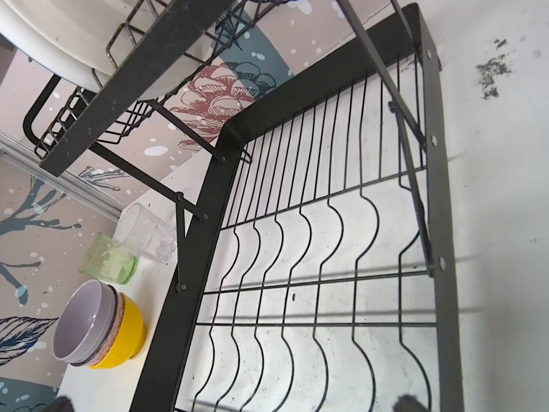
Does the surface at (532,197) fall at a range of less than 540 mm from the camera? Yes
Does the surface at (379,213) fall at a range of less than 130 mm from the camera? No
Does the surface at (498,107) fall at a range of less than 200 mm from the camera? No
Does the surface at (288,279) fall at a range of less than 710 mm from the camera? Yes
Does the surface at (227,251) fall at a range of less than 190 mm from the camera? No
